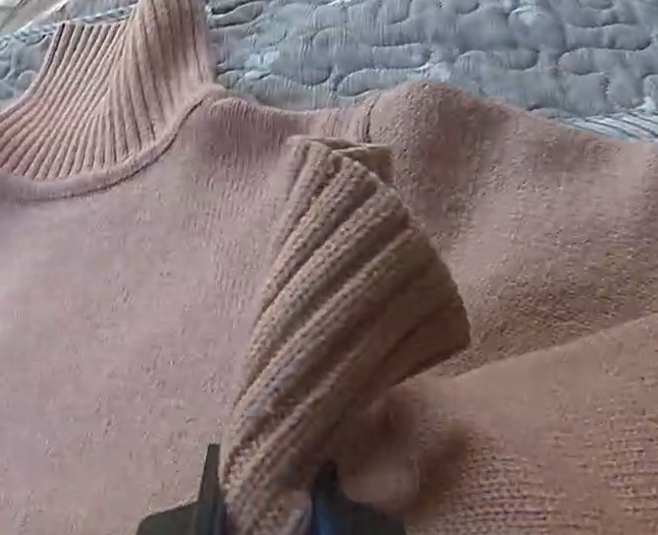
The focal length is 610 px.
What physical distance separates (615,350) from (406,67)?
17.3 centimetres

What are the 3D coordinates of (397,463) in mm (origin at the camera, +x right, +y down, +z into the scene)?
(17, 47, 141)

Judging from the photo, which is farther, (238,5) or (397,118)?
(238,5)

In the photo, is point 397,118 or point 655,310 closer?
point 655,310

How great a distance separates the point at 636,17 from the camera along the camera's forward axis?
242 millimetres

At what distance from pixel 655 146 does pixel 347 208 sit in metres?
0.149

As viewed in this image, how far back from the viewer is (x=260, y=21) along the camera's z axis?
335mm

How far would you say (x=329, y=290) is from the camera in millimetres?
106

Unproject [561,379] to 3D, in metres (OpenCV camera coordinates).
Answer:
(0.061, 0.028, 0.148)

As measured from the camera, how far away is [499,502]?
13.1cm

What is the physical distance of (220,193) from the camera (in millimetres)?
258

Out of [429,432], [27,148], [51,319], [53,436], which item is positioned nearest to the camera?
[429,432]

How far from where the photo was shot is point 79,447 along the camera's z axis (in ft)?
0.679

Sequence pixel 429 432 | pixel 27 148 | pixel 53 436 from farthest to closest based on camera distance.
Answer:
pixel 27 148 → pixel 53 436 → pixel 429 432

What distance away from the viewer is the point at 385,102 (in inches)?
8.93

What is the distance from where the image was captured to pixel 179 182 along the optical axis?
0.876ft

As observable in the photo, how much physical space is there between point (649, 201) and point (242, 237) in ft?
0.510

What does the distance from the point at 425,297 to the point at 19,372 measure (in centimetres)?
20.2

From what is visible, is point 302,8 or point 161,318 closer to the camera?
point 161,318

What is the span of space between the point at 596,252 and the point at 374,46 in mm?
158

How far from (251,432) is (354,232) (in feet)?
0.128

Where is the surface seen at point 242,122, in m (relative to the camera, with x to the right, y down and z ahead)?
(-0.038, -0.065, 0.262)

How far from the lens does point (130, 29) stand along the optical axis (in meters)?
0.318
